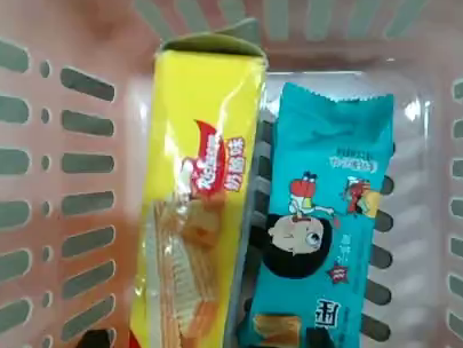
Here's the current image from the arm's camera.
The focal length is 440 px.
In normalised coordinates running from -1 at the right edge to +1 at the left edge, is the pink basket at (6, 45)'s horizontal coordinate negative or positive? positive
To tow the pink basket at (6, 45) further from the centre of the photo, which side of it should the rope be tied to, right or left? left
